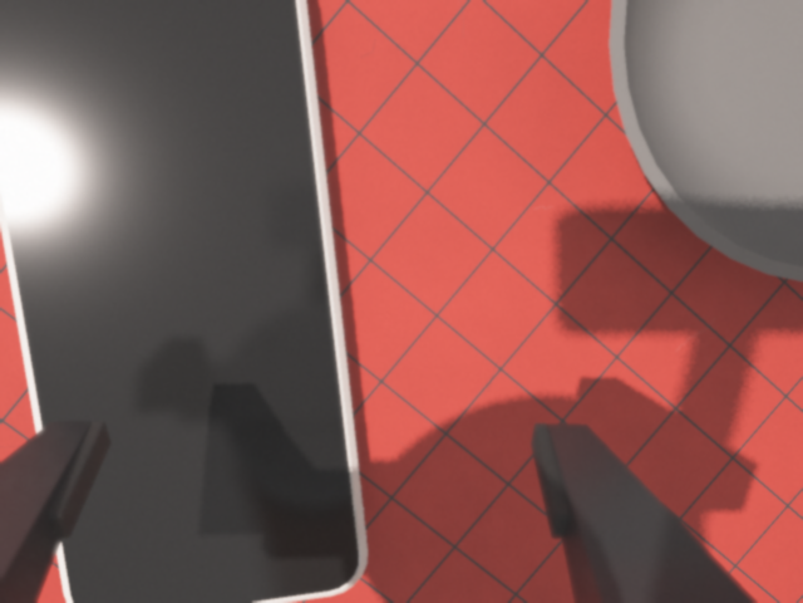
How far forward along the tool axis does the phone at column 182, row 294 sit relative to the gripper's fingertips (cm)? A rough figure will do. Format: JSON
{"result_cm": 4}

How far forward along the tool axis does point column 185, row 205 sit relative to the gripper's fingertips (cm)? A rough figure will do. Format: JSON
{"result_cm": 5}

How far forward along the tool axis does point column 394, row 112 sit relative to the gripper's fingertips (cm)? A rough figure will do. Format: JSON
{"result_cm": 7}

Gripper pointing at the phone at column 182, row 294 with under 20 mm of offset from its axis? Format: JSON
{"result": false}

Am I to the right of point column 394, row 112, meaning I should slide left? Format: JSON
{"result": false}

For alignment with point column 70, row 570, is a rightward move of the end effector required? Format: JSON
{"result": false}

